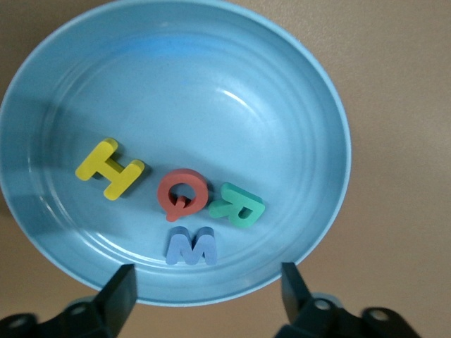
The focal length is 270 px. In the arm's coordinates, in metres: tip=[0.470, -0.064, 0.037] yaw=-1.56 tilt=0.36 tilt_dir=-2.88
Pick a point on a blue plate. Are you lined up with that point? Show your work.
Blue plate: at (199, 86)
Where the gripper would land: (207, 235)
Gap right in the picture ~ 0.001 m
Gap up in the picture ~ 0.101 m
Picture right, in the arm's axes = (cos(yaw), sin(yaw)) = (cos(-1.56), sin(-1.56)) = (0.011, -1.000)
Picture up, in the arm's axes = (-sin(yaw), cos(yaw)) = (1.000, 0.011)
Move = gap right * picture right + gap up * picture up = 0.001 * (0.011, -1.000) + 0.101 * (1.000, 0.011) = (0.101, 0.000) m
Goal = tip + move = (0.470, -0.064) + (0.101, 0.000) = (0.571, -0.064) m
Length of the move = sqrt(0.101**2 + 0.000**2) = 0.101 m
Lined up (within 0.02 m)? 0.101 >= 0.02, so no
